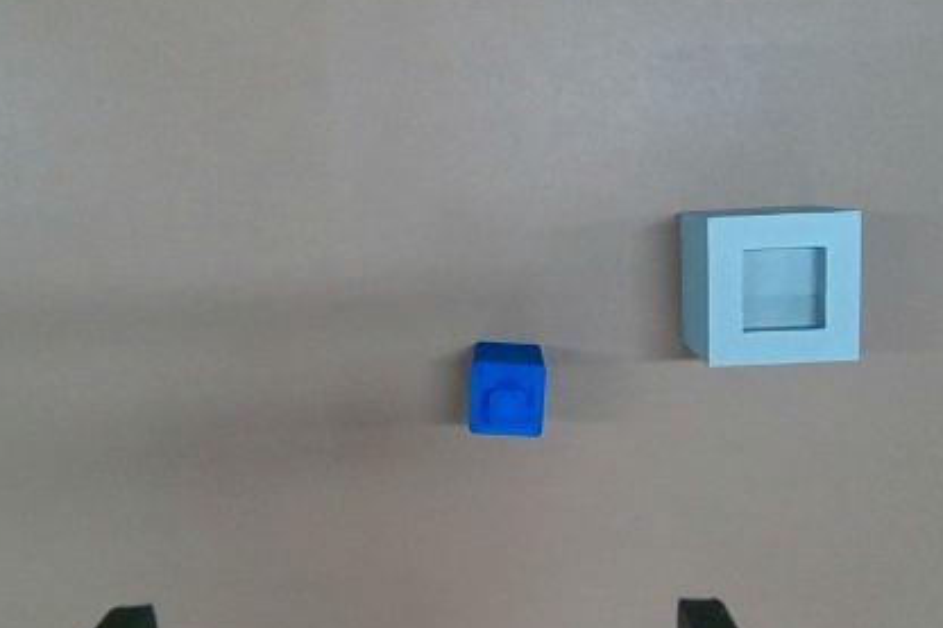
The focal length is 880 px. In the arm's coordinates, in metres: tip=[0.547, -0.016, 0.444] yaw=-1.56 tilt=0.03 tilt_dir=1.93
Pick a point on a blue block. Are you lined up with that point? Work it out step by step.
Blue block: at (508, 372)
Where the gripper would land: (491, 281)
Offset right in the picture ~ 0.010 m
Offset up in the picture ~ -0.048 m
Picture right, in the arm's axes = (cos(yaw), sin(yaw)) = (cos(-1.56), sin(-1.56)) = (0.011, -1.000)
Picture up, in the arm's axes = (-sin(yaw), cos(yaw)) = (1.000, 0.011)
Move = offset right * picture right + offset up * picture up = 0.010 * (0.011, -1.000) + (-0.048) * (1.000, 0.011) = (-0.048, -0.011) m
Goal = tip + move = (0.547, -0.016) + (-0.048, -0.011) = (0.499, -0.027) m
Length of the move = sqrt((-0.048)**2 + (-0.011)**2) = 0.049 m
Lined up (within 0.02 m)? 0.049 >= 0.02, so no
